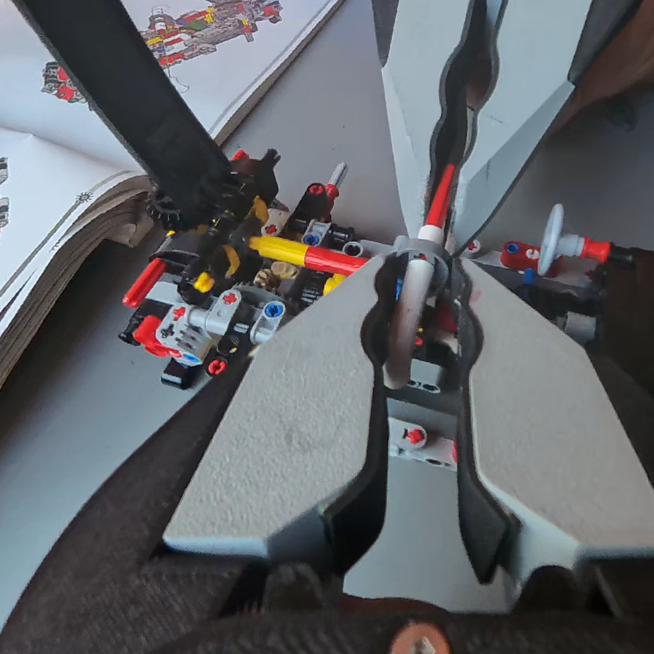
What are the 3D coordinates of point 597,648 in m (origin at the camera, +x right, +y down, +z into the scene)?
(0.028, 0.032, 0.047)

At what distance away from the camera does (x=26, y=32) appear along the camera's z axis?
0.321 m

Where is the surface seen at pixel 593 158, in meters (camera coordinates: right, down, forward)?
(0.136, -0.086, 0.227)

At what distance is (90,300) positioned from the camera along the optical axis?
8.79 inches

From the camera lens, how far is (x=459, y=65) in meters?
0.152

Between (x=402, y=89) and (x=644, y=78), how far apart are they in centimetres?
17.3

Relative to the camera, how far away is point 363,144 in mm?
252

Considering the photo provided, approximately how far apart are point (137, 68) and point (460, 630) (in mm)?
141

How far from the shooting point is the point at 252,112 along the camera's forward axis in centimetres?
27.4

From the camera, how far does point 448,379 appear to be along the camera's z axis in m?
0.145

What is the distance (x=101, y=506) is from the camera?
77mm

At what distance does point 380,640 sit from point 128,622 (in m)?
0.029

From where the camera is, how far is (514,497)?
6.6 cm

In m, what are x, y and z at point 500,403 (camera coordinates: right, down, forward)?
(0.030, 0.013, 0.081)

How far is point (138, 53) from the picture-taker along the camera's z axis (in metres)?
0.135
